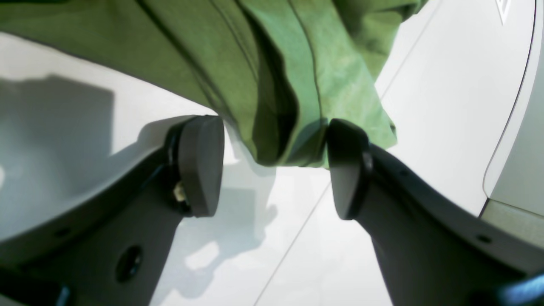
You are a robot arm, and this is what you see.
What depth does the camera see the surface at [304, 234] at? Roughly is fine. Answer: 18 cm.
What depth does the camera see the surface at [468, 83] at? Roughly is fine. Answer: 27 cm.
What depth does the camera see the surface at [223, 289] at? Roughly is fine. Answer: 15 cm.
What depth does the camera see the surface at [240, 27] at? Roughly is fine. Answer: 11 cm.
What depth does the camera see the surface at [319, 228] at? Roughly is fine. Answer: 19 cm.
